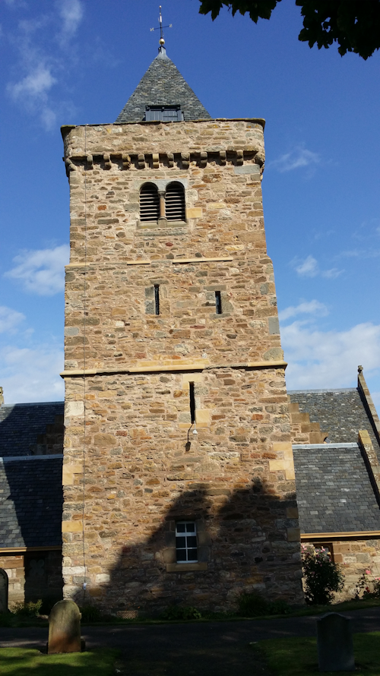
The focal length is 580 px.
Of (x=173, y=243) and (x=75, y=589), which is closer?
(x=75, y=589)

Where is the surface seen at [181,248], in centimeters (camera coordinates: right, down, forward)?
(-23, -230, 1508)

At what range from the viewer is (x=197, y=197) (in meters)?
15.5

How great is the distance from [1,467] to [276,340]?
9045mm

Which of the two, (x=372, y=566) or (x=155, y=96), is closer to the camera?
(x=372, y=566)

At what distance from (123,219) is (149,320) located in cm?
286

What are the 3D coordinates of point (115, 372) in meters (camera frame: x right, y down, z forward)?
(-1.79, 0.83, 13.99)

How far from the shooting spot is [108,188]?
15.5 metres

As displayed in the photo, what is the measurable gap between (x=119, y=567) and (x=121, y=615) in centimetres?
95

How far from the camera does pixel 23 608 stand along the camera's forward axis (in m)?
13.8

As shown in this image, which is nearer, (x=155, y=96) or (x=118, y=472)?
(x=118, y=472)

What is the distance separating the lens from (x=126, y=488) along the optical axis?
13.2 metres

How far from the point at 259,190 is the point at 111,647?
11.3 metres

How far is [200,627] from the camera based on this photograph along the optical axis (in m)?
11.1

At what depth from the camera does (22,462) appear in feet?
56.7

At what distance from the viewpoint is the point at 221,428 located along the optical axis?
1365cm

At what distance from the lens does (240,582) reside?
41.8ft

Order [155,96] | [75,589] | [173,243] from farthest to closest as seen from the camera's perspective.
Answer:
[155,96]
[173,243]
[75,589]

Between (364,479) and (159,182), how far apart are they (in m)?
10.3

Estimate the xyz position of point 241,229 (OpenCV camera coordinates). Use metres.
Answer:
(1.34, -2.83, 15.28)

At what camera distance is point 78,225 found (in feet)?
50.0

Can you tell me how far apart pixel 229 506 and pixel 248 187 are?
8249mm

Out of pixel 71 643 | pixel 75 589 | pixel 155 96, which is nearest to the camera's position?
pixel 71 643
